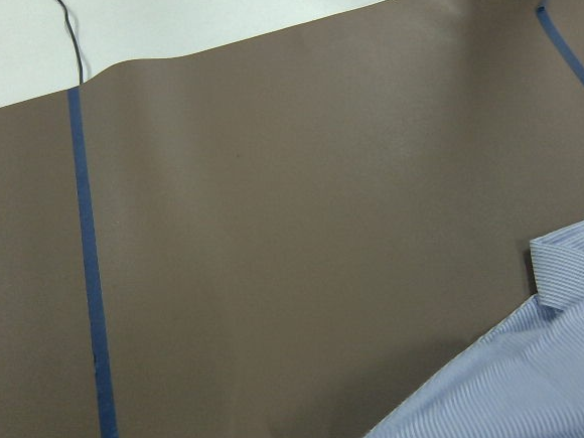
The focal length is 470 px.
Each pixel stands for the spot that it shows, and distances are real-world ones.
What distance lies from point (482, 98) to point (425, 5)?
0.108 m

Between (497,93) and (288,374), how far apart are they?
0.873ft

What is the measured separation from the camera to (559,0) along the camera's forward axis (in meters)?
0.403

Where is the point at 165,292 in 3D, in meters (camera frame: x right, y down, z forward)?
(-0.085, 0.050, 0.317)

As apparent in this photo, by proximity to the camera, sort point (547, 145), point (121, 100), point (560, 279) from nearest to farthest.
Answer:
point (560, 279) → point (547, 145) → point (121, 100)

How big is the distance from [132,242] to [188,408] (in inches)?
4.82

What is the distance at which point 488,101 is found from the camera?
14.34 inches

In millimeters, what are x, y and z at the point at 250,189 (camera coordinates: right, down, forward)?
(-31, -22, 346)

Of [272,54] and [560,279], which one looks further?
[272,54]

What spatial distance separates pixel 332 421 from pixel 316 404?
1.3cm

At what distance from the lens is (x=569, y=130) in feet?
1.142

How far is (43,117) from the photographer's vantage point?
39.1 centimetres

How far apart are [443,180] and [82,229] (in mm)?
265

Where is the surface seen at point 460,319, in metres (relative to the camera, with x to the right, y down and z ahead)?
(0.107, 0.064, 0.295)

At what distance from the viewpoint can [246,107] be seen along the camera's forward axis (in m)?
0.380

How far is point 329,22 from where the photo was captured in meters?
0.412

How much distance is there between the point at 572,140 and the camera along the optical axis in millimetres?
344

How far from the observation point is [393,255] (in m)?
0.317

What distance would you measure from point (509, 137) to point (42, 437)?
37.5cm

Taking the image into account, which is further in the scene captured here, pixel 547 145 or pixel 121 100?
pixel 121 100

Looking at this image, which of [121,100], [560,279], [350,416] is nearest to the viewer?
[350,416]

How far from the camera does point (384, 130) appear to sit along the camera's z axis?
0.360 metres
